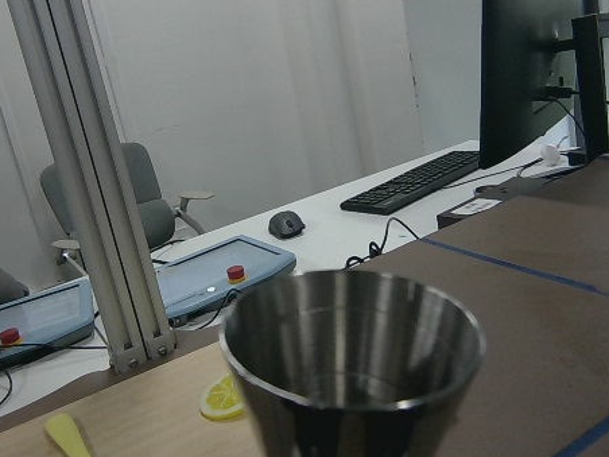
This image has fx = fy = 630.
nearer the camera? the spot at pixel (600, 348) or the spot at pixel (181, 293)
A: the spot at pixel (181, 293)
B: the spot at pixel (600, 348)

B

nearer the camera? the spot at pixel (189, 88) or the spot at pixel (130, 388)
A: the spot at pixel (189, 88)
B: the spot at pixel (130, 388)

B

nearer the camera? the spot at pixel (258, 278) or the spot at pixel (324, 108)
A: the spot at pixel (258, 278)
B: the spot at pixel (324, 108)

A

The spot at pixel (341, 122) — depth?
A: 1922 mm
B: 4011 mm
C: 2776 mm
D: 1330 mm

C

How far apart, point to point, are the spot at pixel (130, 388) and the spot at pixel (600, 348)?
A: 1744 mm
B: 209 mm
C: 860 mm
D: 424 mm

D

